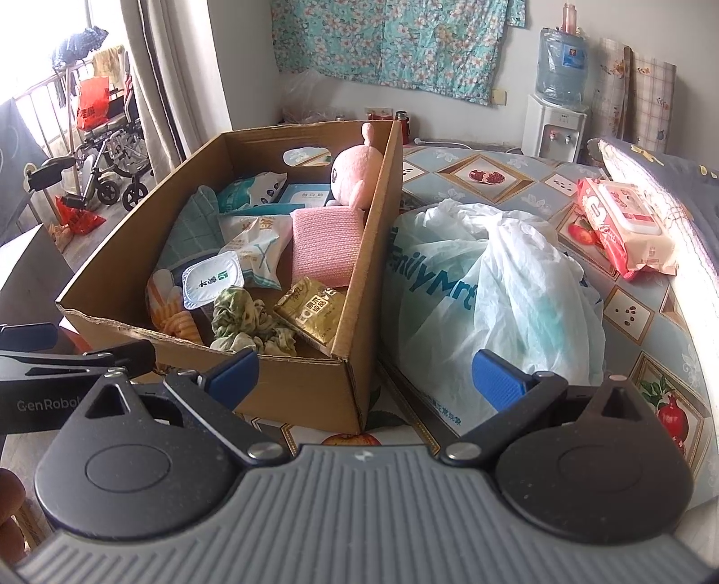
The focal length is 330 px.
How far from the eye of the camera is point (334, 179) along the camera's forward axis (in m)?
0.44

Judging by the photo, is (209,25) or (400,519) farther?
(209,25)

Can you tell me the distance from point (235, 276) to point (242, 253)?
0.05 meters

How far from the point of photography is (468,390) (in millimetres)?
216

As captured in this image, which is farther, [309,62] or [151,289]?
[309,62]

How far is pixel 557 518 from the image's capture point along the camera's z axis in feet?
0.12

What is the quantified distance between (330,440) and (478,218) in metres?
0.24

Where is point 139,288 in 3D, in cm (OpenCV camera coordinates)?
(-27.7, 1.9, 34.7)

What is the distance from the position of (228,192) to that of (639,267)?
585 mm

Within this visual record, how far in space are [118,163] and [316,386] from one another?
191.6 centimetres

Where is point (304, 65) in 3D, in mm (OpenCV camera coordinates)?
(-336, -1158, 1608)

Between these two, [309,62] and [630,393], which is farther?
[309,62]

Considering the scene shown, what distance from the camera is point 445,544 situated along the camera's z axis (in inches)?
1.39

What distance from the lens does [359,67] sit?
1574 millimetres

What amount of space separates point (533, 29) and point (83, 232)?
2.60 meters

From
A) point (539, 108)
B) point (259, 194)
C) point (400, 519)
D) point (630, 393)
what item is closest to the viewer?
point (400, 519)

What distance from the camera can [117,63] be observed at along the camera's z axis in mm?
1471

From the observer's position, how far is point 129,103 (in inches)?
49.16

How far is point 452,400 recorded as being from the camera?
0.742ft

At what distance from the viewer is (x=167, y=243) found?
0.38m

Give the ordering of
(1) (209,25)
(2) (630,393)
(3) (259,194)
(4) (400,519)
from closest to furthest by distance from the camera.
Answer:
(4) (400,519), (2) (630,393), (3) (259,194), (1) (209,25)

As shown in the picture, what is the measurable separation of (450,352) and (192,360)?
0.18 metres

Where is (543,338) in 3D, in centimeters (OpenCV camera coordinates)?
(12.1, 4.4, 20.5)
